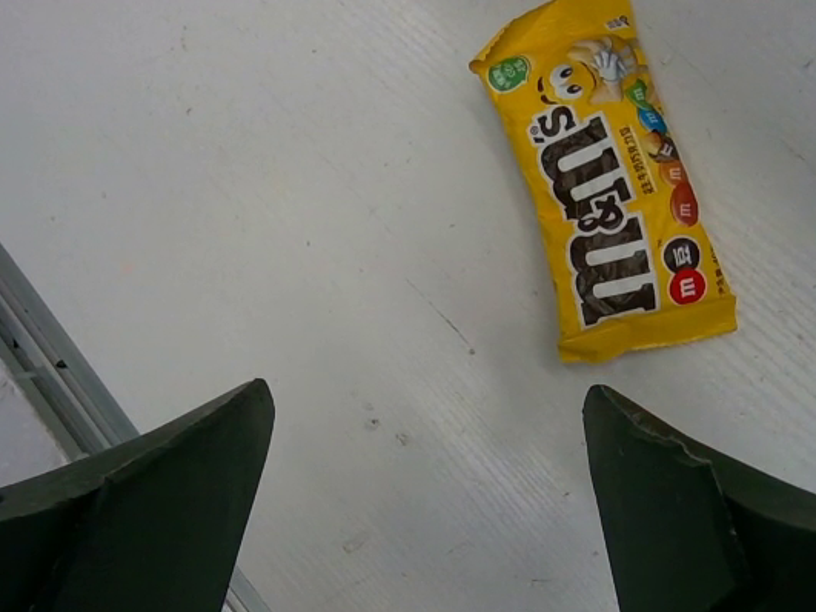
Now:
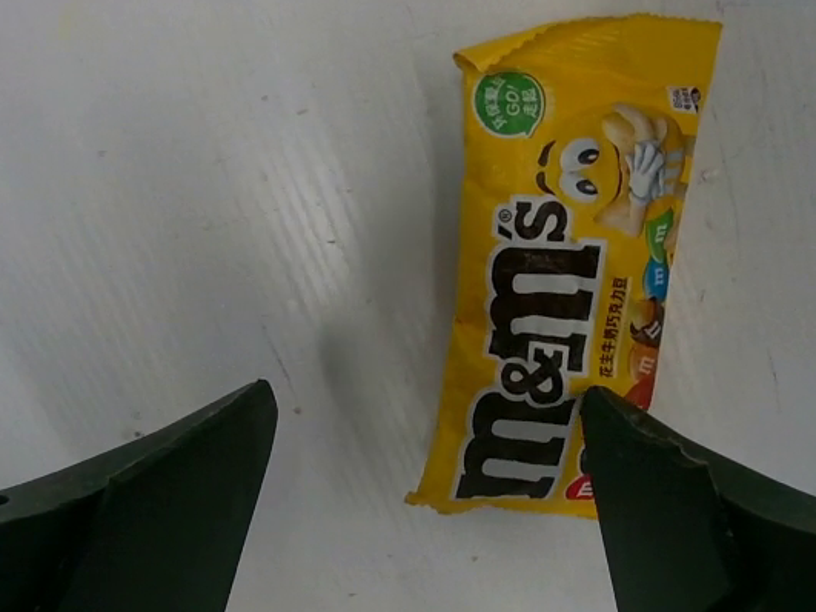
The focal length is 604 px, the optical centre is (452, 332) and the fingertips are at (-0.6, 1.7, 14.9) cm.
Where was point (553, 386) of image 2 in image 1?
[616, 215]
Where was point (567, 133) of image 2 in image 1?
[548, 68]
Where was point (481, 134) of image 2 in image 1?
[501, 96]
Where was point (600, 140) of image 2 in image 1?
[569, 62]
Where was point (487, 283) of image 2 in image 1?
[544, 177]
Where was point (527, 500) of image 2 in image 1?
[644, 313]
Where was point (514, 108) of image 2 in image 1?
[511, 72]
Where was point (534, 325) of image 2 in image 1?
[587, 188]
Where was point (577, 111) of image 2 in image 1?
[549, 56]
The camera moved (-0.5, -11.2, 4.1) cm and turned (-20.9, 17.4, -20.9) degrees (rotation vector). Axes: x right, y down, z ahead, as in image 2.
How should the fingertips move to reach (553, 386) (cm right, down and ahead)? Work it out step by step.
Match in image 1: (616, 215)
Lens distortion: small
Without the rotation = (616, 215) rotated by (20.9, -17.4, 20.9) degrees = (515, 16)
Disparity in y = 16 - 386 = -370 px
Pixels from centre = 16 - 332 = -316 px
Depth = (focal length · move down - pixels from centre · move ahead) / disparity = (604 · (-11.2) - (-316) · 4.1) / (-370) = (-6764.8 - (-1295.6)) / (-370) = -5469.2 / (-370) = 14.8 cm
Right of the camera = (x - centre x) · depth / focal length = (553 - 452) · 14.8 / 604 = 2.5 cm
Down from the camera = (y - centre y) · depth / focal length = (386 - 332) · 14.8 / 604 = 1.3 cm
From the fingertips = (right, down, depth) - fingertips = (2.5, 1.3, 14.8) - (-0.6, 1.7, 14.9) = (3.1, -0.4, -0.1) cm
If I closed now, would that point be between the fingertips? maybe
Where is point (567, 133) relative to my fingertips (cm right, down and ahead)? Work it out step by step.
Match in image 1: (548, 68)
Lens distortion: small
Without the rotation = (548, 68) rotated by (20.9, -17.4, 20.9) degrees = (521, -207)
Disparity in y = -207 - 133 = -340 px
Pixels from centre = -207 - 332 = -539 px
Depth = (focal length · move down - pixels from centre · move ahead) / disparity = (604 · (-11.2) - (-539) · 4.1) / (-340) = (-6764.8 - (-2209.9)) / (-340) = -4554.9 / (-340) = 13.4 cm
Right of the camera = (x - centre x) · depth / focal length = (567 - 452) · 13.4 / 604 = 2.6 cm
Down from the camera = (y - centre y) · depth / focal length = (133 - 332) · 13.4 / 604 = -4.4 cm
From the fingertips = (right, down, depth) - fingertips = (2.6, -4.4, 13.4) - (-0.6, 1.7, 14.9) = (3.2, -6.1, -1.5) cm
If I closed now, would that point be between the fingertips? no
